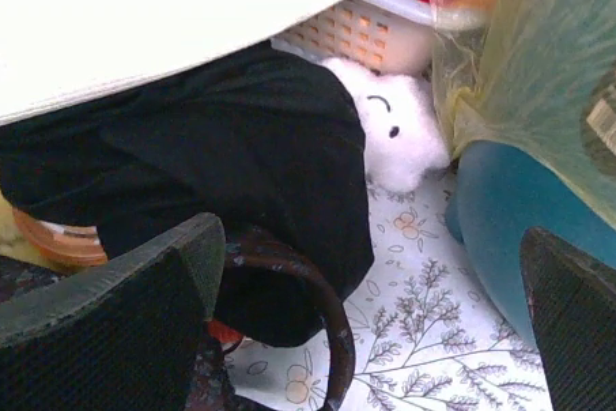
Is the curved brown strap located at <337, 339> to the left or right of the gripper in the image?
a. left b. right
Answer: a. left
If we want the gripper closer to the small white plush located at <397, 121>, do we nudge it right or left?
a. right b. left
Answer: a. right
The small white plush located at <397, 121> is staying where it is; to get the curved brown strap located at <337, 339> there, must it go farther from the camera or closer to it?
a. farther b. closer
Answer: a. farther
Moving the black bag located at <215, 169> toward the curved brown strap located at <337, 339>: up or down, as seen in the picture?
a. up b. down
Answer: b. down
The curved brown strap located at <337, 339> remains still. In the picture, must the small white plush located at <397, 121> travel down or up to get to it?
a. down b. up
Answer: a. down
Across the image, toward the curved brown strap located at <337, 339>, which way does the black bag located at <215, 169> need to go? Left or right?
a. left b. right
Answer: b. right
